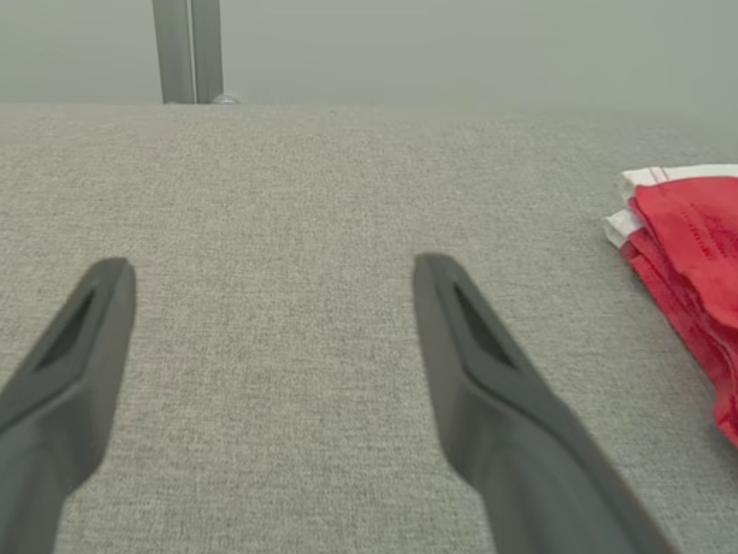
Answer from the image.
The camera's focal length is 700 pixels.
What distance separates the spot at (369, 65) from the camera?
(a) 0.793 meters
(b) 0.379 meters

a

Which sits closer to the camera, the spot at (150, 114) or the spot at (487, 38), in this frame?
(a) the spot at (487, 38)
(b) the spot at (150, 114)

b

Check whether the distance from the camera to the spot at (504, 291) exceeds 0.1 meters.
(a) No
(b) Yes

b

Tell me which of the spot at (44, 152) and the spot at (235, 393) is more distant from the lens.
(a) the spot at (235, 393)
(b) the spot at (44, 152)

b

